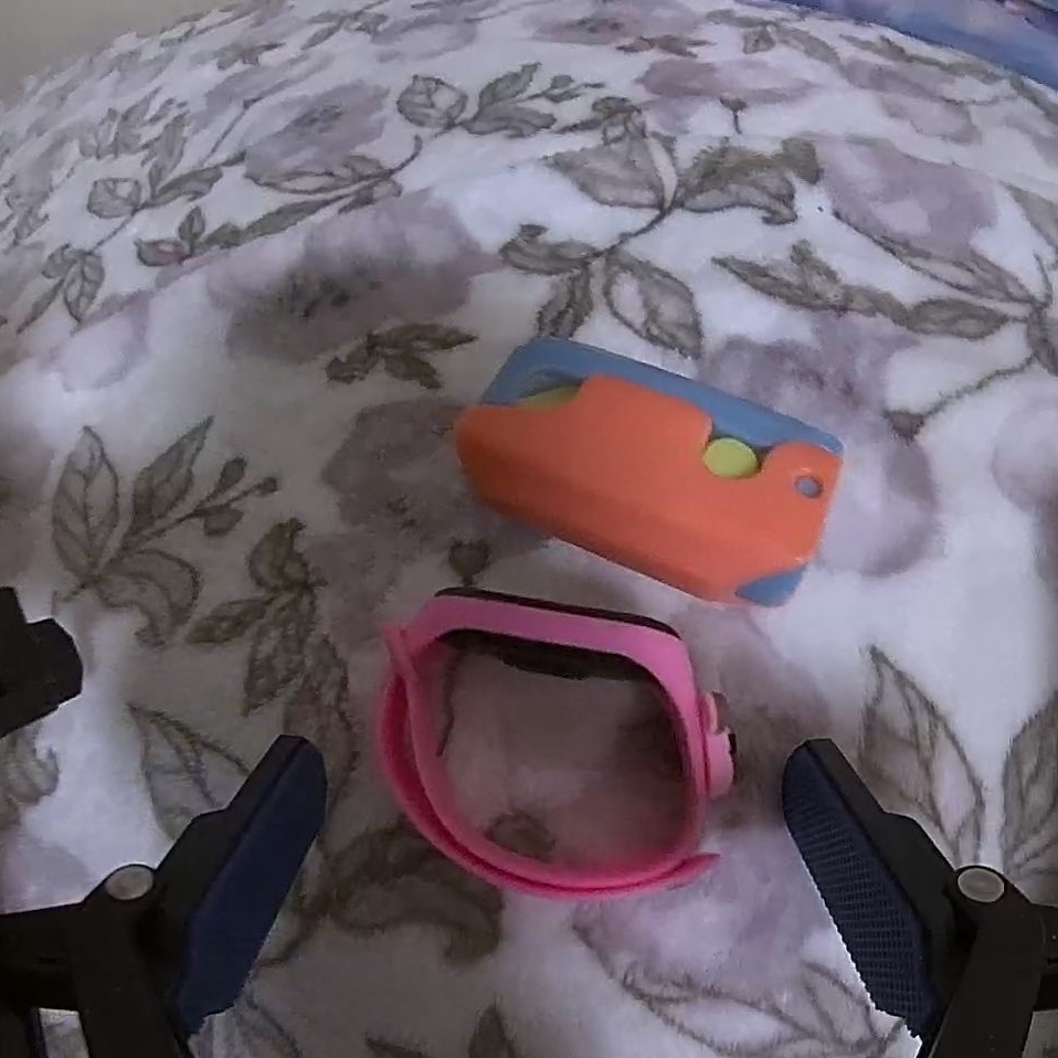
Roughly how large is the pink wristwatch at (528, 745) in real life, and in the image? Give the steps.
Actual size: about 6.1 cm
Edge pixels: (376, 720), (731, 780)
Size in the image = sqrt((731 - 376)^2 + (780 - 720)^2) = 360 px
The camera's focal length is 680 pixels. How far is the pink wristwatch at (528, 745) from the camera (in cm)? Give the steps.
Depth = focal length * actual size / size in the image = 680 * 6.1 / 360 = 11.5 cm
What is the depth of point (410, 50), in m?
0.233
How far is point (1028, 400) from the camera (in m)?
0.137
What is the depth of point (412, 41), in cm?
23.7
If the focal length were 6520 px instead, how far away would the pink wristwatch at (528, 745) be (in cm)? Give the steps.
Depth = focal length * actual size / size in the image = 6520 * 6.1 / 360 = 110.5 cm
